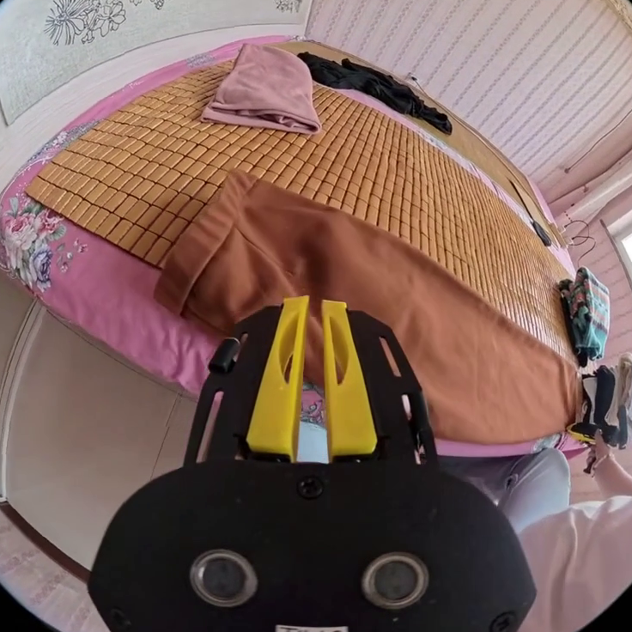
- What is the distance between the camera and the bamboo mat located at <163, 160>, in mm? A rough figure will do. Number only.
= 293
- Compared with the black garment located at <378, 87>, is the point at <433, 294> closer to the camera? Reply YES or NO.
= YES
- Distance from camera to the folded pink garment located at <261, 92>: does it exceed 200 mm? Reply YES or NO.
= YES
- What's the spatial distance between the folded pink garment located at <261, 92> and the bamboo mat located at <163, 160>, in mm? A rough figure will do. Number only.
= 266
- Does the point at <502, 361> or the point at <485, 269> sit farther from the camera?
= point at <485, 269>
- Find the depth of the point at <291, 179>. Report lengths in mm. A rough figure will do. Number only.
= 362
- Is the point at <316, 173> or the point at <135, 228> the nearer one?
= point at <135, 228>
